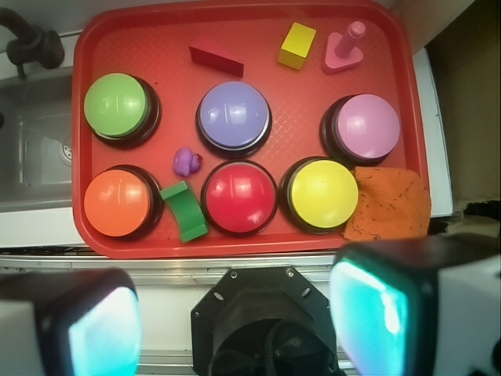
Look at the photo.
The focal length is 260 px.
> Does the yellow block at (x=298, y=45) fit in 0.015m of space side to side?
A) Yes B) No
B
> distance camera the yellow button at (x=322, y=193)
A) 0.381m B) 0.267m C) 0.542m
B
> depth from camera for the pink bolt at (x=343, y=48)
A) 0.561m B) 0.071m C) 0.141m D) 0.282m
D
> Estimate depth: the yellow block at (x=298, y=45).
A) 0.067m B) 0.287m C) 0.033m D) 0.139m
B
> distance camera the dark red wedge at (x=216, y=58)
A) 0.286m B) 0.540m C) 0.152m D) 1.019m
A
